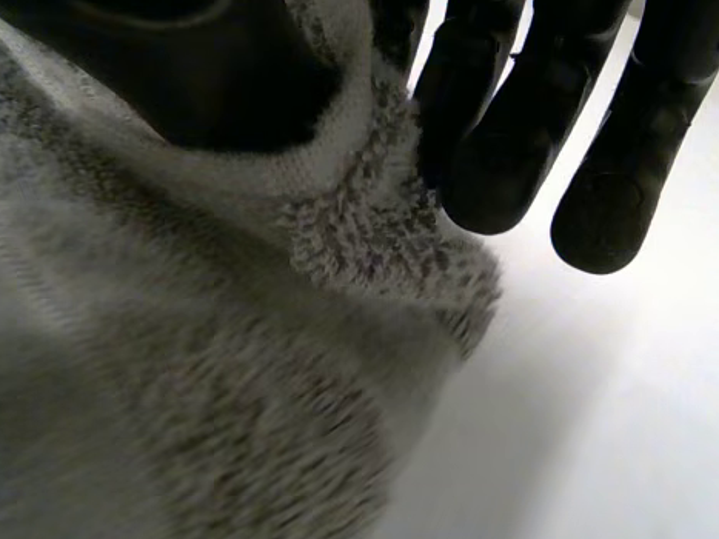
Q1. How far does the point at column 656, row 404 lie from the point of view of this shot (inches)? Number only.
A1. 7.9

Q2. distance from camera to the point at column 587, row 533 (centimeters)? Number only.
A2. 16.3

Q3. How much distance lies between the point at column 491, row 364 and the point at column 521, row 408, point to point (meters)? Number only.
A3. 0.018

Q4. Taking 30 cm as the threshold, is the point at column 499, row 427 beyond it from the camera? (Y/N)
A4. N.

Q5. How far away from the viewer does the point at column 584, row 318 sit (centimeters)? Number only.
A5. 22.4

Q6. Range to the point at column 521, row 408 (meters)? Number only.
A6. 0.186

